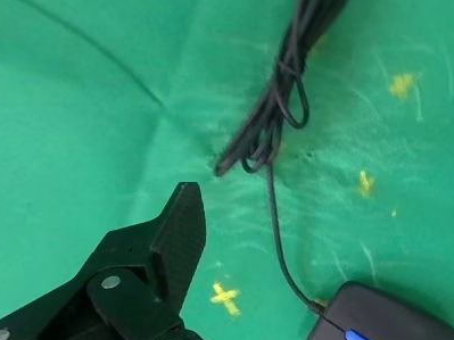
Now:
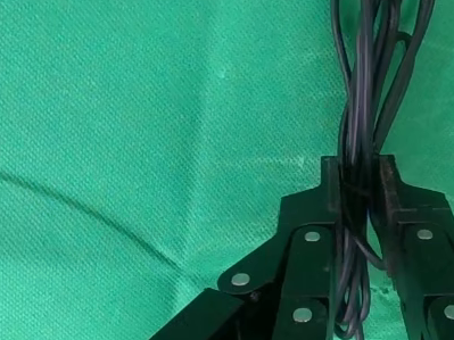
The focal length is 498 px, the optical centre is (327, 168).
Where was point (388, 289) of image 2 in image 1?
[311, 154]
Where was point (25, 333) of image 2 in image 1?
[39, 133]
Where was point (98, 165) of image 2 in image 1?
[117, 17]
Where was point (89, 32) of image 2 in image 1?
out of view
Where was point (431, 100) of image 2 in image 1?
[364, 24]
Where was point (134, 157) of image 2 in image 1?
[146, 17]
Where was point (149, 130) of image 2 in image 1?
out of view
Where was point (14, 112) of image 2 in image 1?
out of view
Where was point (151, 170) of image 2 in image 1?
[156, 29]
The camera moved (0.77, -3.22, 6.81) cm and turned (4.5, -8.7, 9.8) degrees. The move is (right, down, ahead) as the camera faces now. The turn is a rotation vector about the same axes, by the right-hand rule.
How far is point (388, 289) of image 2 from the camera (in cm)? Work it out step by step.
In image 1: (311, 154)
Lens distortion: small
Without the rotation = (311, 154) rotated by (-4.5, 8.7, -9.8) degrees = (388, 190)
Parallax in y = 190 - 289 = -99 px
Pixels from centre = 190 - 168 = 22 px
Depth = (focal length * move down - pixels from centre * move ahead) / parallax = (498 * (-3.22) - 22 * 6.81) / (-99) = (-1603.56 - 149.82) / (-99) = -1753.38 / (-99) = 17.7 cm
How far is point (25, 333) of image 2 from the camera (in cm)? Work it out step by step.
In image 1: (39, 133)
Lens distortion: small
Without the rotation = (39, 133) rotated by (-4.5, 8.7, -9.8) degrees = (133, 213)
Parallax in y = 213 - 333 = -120 px
Pixels from centre = 213 - 168 = 45 px
Depth = (focal length * move down - pixels from centre * move ahead) / parallax = (498 * (-3.22) - 45 * 6.81) / (-120) = (-1603.56 - 306.45) / (-120) = -1910.01 / (-120) = 15.9 cm
